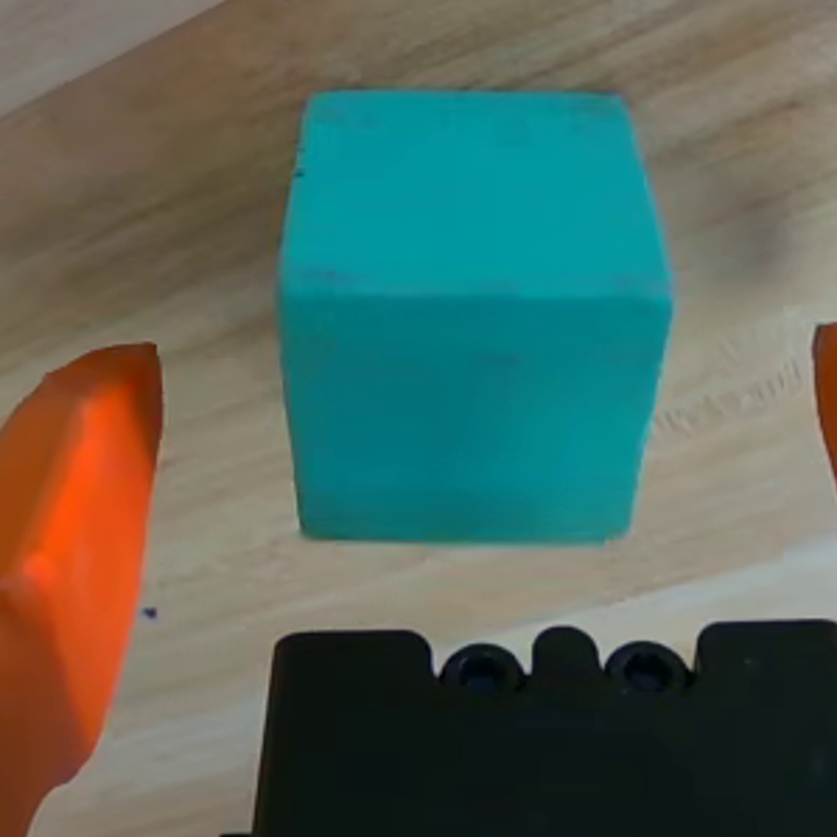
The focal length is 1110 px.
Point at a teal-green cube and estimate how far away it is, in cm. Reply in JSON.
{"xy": [477, 284], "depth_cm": 11.2}
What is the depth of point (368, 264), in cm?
11.3
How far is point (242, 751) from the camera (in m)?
0.257
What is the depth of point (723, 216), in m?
0.153
